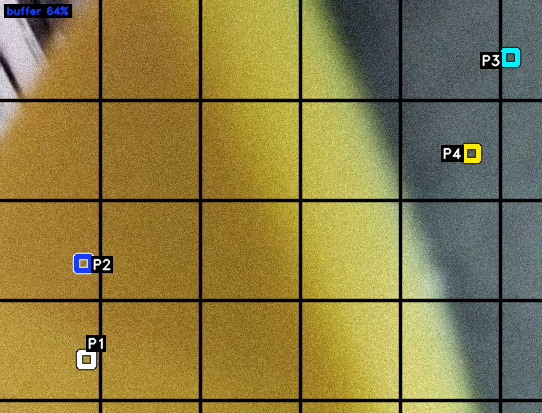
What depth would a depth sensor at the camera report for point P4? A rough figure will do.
1in
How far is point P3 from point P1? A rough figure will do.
1in
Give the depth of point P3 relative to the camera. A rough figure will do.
1in
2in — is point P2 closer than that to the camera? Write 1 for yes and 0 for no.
1
